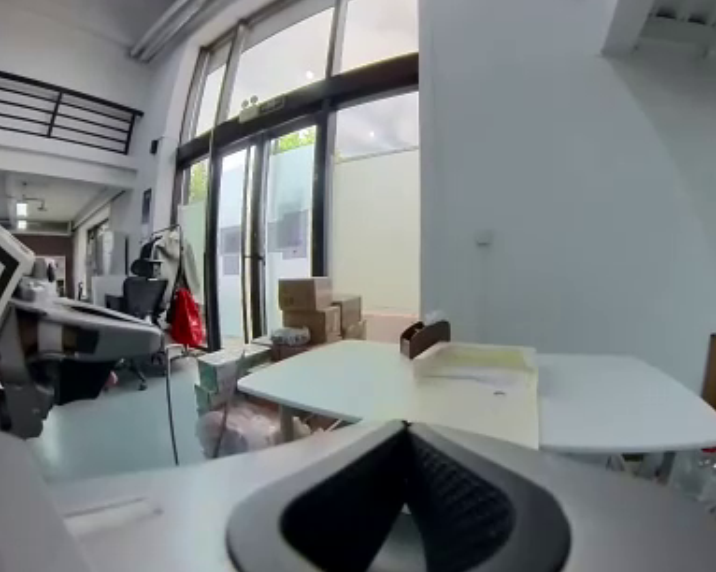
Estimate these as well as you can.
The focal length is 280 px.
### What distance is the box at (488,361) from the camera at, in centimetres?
79.0

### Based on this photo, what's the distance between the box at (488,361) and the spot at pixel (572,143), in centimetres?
129.7

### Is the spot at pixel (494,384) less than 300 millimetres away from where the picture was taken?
No

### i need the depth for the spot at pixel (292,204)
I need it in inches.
98.8

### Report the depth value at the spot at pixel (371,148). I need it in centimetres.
211.6

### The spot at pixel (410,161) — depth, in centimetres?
194.2

